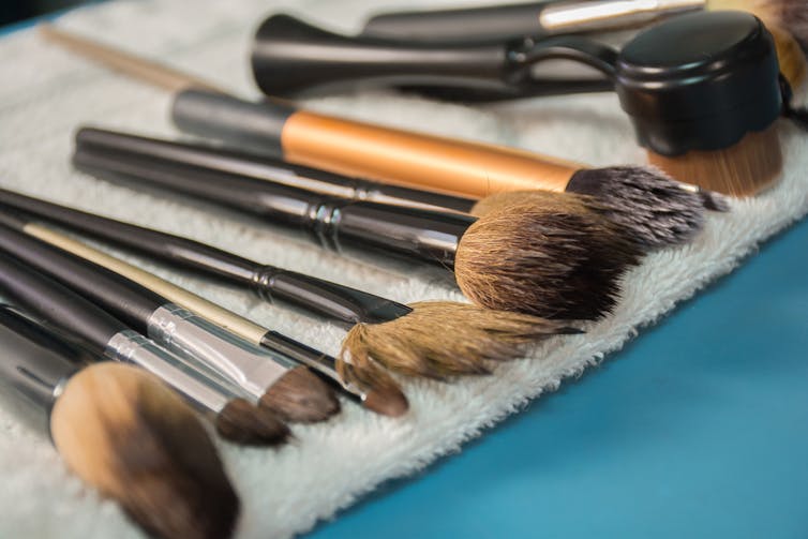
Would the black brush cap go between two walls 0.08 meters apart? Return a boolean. True
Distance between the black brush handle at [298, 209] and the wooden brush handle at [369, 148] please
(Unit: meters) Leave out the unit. 0.040
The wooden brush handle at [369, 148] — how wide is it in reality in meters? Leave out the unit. 0.014
